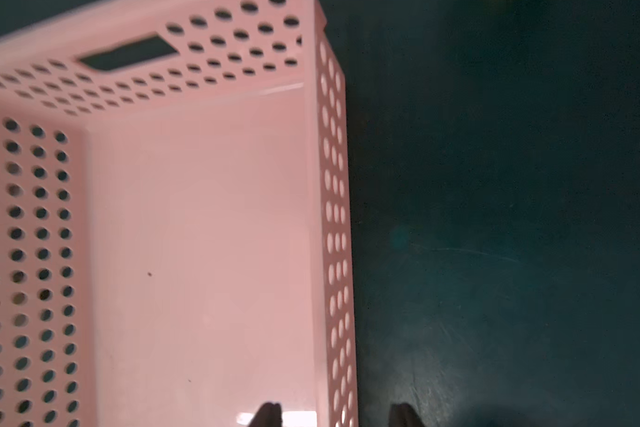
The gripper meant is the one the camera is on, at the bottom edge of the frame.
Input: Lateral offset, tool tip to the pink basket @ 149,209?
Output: Left 14.7 centimeters.
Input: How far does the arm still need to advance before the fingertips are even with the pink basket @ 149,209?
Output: 17.5 centimeters.
